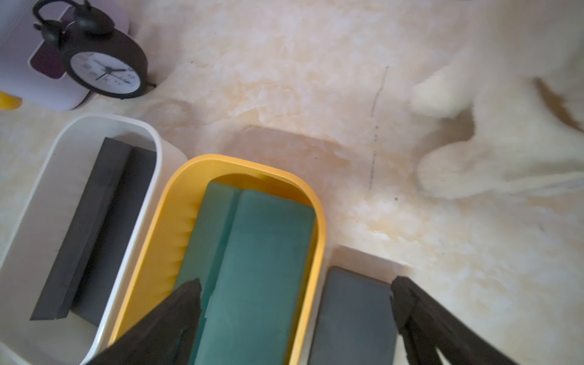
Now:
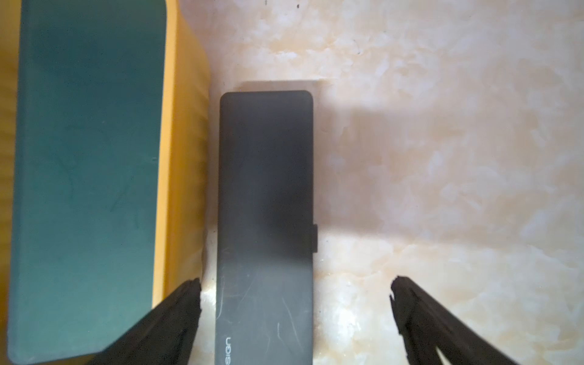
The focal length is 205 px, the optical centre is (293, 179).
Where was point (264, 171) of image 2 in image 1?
[352, 346]
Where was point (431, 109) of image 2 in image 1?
[507, 328]
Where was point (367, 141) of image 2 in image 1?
hidden
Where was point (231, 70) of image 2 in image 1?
[333, 233]
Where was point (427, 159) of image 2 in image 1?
out of view
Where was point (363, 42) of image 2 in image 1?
[448, 246]
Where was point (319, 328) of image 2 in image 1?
out of view
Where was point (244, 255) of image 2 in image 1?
out of view
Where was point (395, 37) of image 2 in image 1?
[478, 250]
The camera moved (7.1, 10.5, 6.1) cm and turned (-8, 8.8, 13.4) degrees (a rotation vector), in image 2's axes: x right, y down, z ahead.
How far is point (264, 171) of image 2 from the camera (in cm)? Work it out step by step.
In image 1: (352, 346)
Lens distortion: small, but non-square pixels can throw off triangulation
Depth by eye ≈ 14.5 cm
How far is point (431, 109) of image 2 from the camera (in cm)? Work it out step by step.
In image 1: (507, 328)
Lens distortion: small, but non-square pixels can throw off triangulation
Depth by eye ≈ 16.5 cm
